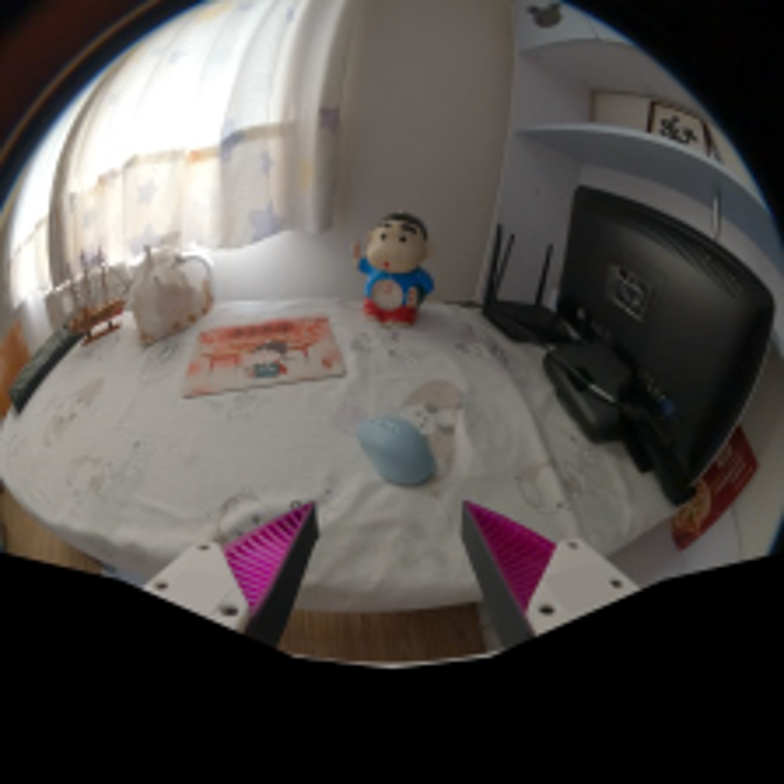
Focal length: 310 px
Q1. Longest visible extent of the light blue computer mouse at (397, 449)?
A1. ~84 millimeters

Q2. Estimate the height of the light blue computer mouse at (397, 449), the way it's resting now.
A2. ~34 millimeters

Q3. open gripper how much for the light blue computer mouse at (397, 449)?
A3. ~58 millimeters

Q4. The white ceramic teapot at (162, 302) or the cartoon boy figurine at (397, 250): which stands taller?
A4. the cartoon boy figurine

